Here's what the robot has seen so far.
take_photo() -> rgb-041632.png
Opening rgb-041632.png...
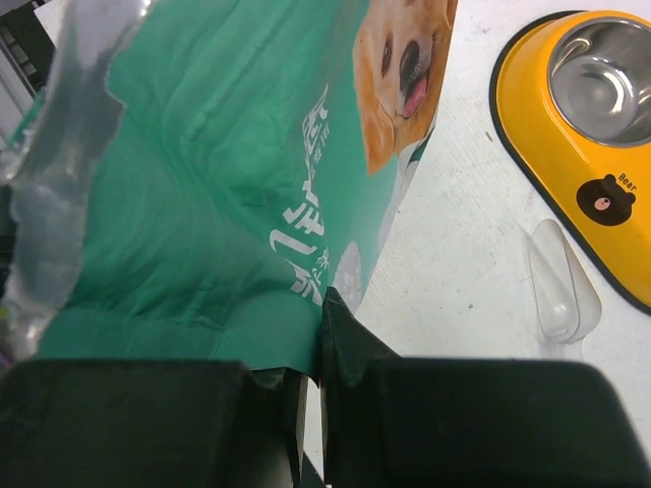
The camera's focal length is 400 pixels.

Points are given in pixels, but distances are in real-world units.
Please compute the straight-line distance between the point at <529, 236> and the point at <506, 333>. Approximately 10.7 cm.
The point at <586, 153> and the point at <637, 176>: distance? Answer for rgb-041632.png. That's roughly 5.4 cm.
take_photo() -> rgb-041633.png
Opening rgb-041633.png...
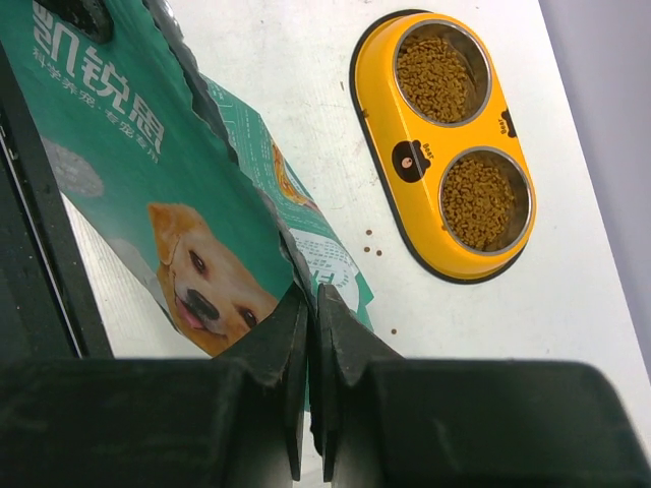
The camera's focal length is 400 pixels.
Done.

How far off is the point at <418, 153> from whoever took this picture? 48.4 cm or so.
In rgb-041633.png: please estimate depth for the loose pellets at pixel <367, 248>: Around 50.6 cm.
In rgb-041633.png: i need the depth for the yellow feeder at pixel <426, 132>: The camera is 48.8 cm from the yellow feeder at pixel <426, 132>.
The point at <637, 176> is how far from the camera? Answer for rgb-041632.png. It's roughly 38.9 cm from the lens.
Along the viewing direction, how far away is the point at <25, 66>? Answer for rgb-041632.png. I'd say 42.9 cm.
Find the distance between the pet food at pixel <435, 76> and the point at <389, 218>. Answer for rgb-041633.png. approx 19.0 cm
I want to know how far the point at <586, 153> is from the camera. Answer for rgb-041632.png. 39.1 cm or so.
